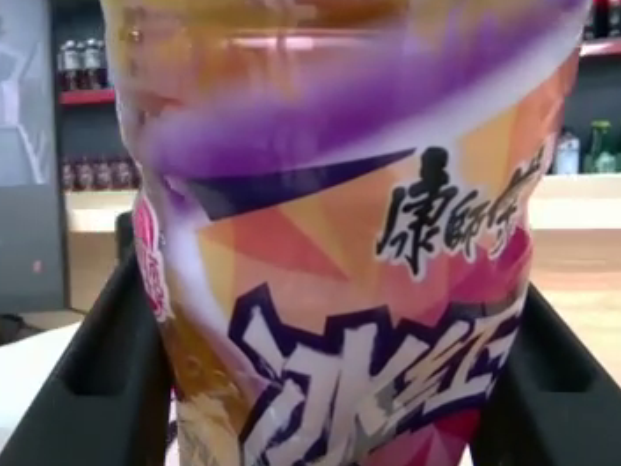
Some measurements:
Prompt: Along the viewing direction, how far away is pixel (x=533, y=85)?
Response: about 6.4 centimetres

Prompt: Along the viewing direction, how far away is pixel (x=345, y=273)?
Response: about 6.6 centimetres

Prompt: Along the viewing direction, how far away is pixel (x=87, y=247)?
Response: about 50.5 centimetres

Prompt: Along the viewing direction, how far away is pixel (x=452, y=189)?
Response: about 6.5 centimetres

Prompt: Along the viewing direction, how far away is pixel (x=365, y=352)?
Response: about 7.2 centimetres

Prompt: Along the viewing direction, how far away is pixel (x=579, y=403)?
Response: about 8.0 centimetres

